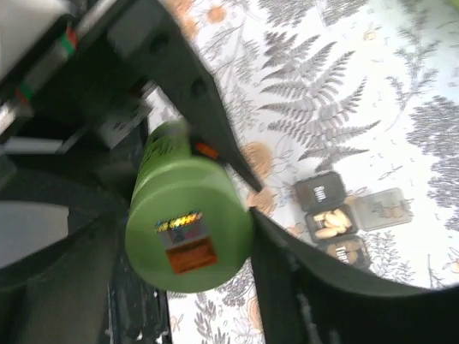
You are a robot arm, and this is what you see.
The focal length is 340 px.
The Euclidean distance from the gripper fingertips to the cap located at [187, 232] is 2.3cm.
